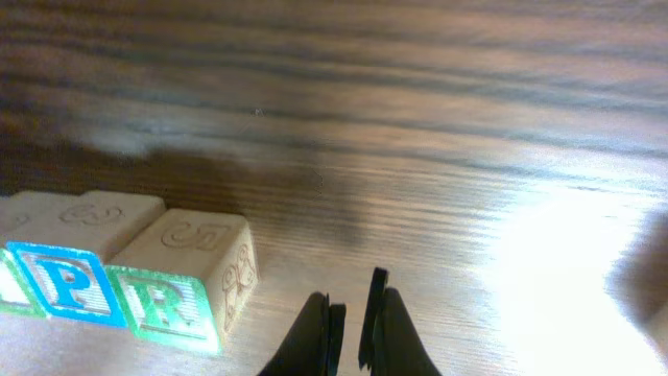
From the viewpoint of this photo, the spot at pixel (643, 212) is 9 cm away.
From the viewpoint of this photo, the spot at pixel (629, 148) is 8 cm away.
From the viewpoint of this photo, the spot at pixel (276, 100) is 9 cm away.
From the viewpoint of this photo, the spot at pixel (583, 264) is 10 cm away.
From the viewpoint of this photo, the spot at pixel (145, 185) is 12 cm away.
From the viewpoint of this photo, the spot at pixel (453, 291) is 11 cm away.
The straight-line distance between the spot at pixel (629, 148) and the spot at pixel (145, 185) is 14 cm.
The estimated depth of the spot at pixel (555, 215) from the camera is 9 cm.
